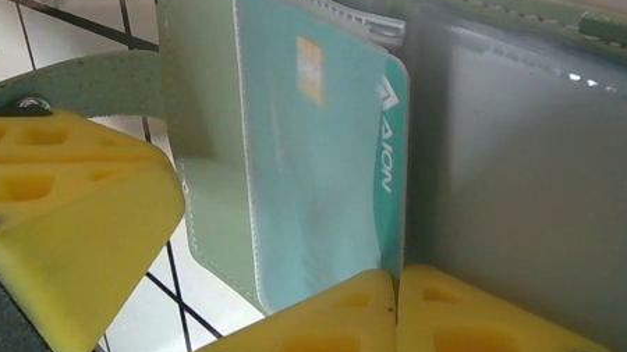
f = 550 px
Query: Quick one: depth of the teal credit card in m?
Result: Its depth is about 0.096 m.
Query: the move, not forward, that aims the claw at the teal credit card in m?
Result: Move 0.013 m to the left and 0.030 m up to align with the teal credit card.
